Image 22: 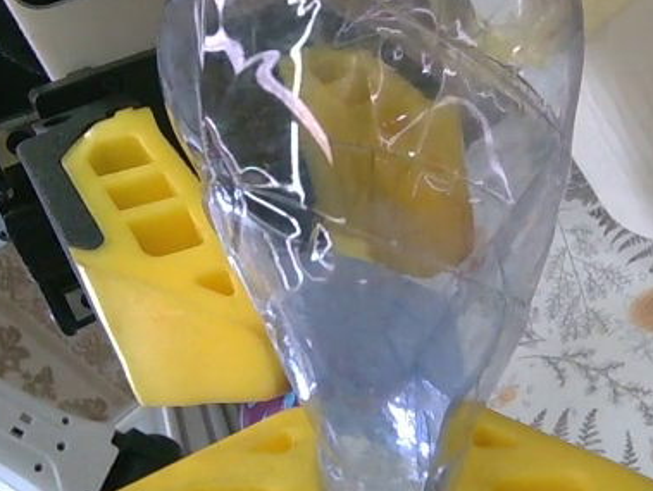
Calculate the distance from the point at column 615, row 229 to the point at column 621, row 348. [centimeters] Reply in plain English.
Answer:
Best guess: 12.6 centimeters.
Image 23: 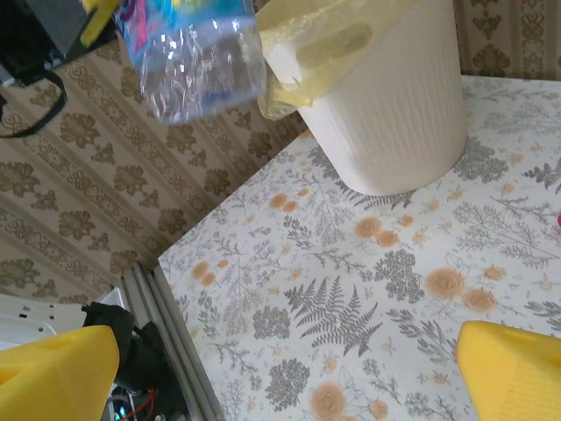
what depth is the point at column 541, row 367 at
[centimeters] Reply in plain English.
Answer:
I'd say 6.5 centimeters.
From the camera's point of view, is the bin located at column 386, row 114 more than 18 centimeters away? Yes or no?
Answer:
yes
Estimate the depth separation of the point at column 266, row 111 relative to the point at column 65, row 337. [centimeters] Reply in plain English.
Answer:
My estimate is 41.6 centimeters.
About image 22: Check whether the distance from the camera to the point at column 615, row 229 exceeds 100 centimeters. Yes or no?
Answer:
no
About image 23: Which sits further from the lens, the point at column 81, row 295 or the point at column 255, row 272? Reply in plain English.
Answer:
The point at column 81, row 295, I'd say.
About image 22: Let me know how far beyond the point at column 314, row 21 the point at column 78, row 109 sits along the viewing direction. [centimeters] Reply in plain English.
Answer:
By about 7.6 centimeters.
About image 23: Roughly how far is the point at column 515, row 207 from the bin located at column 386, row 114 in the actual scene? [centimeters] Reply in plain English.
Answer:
Somewhere around 20.2 centimeters.
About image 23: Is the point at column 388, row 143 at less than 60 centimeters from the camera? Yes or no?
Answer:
yes
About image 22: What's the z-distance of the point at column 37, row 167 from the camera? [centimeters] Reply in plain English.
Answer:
Around 13.2 centimeters.
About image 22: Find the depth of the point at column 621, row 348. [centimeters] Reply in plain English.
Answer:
The camera is 48.7 centimeters from the point at column 621, row 348.
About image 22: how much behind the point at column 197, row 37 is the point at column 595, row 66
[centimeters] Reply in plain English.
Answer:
Close to 33.3 centimeters.
